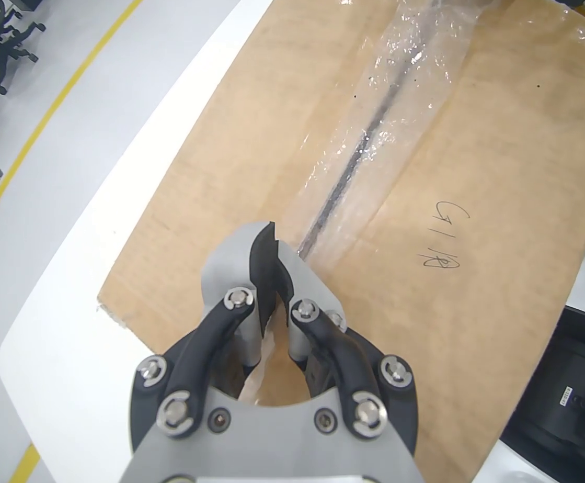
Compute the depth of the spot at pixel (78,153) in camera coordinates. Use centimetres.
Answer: Roughly 135.5 centimetres.
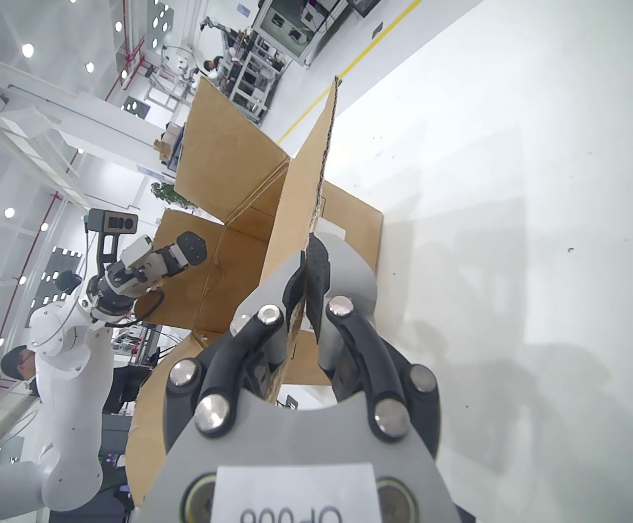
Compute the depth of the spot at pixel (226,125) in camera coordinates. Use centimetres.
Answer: Roughly 27.1 centimetres.
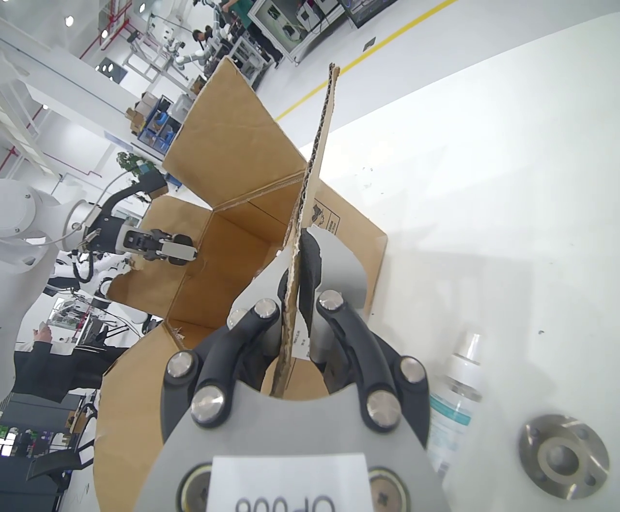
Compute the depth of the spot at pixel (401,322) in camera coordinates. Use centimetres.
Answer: Roughly 27.0 centimetres.
